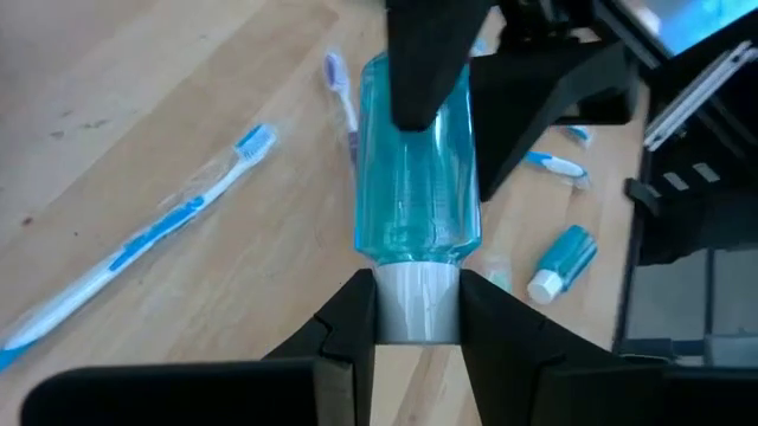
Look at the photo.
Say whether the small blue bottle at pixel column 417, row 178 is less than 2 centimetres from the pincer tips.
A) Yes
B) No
B) No

